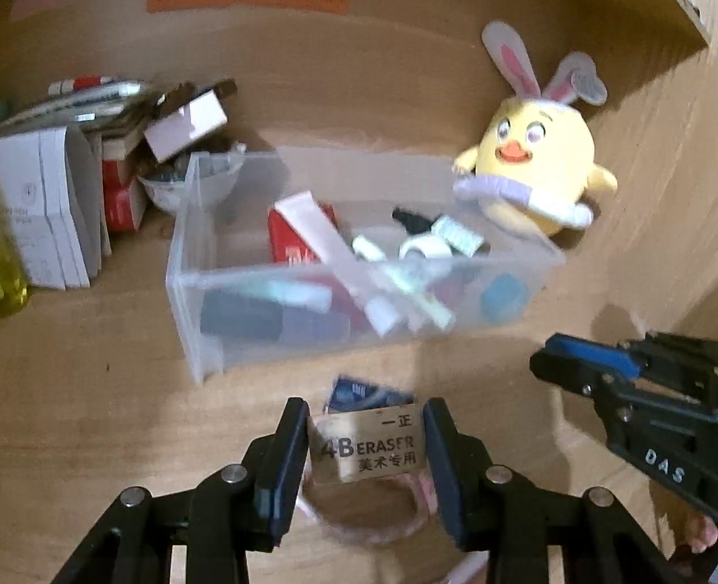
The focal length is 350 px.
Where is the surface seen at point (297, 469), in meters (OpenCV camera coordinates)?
(-0.017, 0.048, 0.086)

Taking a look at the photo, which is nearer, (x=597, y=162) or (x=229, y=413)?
(x=229, y=413)

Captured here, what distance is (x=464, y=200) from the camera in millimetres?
332

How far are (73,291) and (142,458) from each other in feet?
0.55

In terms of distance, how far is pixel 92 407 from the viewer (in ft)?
0.51

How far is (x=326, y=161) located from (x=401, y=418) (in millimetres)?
237

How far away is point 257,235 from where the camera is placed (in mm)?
302

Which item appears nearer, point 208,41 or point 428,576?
point 428,576

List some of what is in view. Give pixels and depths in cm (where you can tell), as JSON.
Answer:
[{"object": "tan eraser", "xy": [368, 450], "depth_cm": 10.4}, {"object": "pink braided bracelet", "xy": [368, 527]}, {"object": "bin", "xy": [197, 316], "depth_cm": 15.6}]

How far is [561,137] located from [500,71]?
0.457ft

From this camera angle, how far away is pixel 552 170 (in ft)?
1.05

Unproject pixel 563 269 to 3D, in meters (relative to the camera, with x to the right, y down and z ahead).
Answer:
(0.246, -0.031, 0.370)

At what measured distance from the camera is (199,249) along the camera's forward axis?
0.21 m

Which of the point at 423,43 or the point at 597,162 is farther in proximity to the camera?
the point at 597,162

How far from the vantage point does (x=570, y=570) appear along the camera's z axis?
1.87 inches

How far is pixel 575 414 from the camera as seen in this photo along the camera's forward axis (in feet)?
0.69

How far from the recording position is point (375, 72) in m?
0.34

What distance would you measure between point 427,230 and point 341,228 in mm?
86
